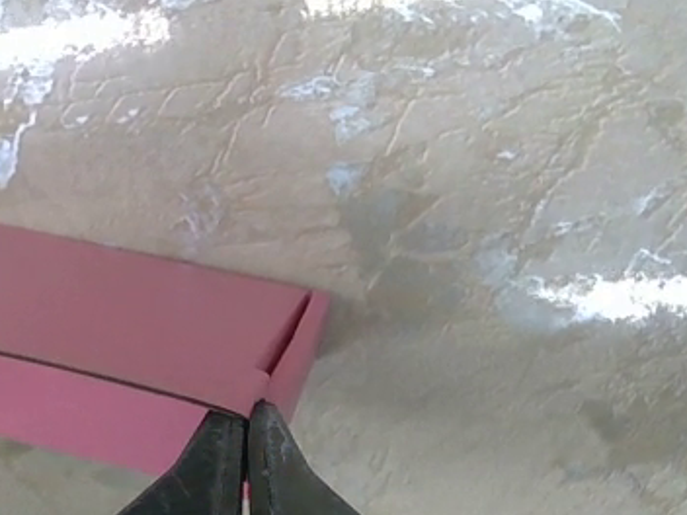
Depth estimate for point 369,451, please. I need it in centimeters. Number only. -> 24.5
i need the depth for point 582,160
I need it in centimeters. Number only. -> 22.7
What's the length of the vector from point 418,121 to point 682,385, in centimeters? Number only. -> 11.0
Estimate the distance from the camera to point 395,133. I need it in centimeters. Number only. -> 22.8
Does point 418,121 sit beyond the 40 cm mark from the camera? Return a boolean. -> False
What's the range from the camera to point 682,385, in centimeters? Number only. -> 23.6
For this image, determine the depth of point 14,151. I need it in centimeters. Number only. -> 23.6
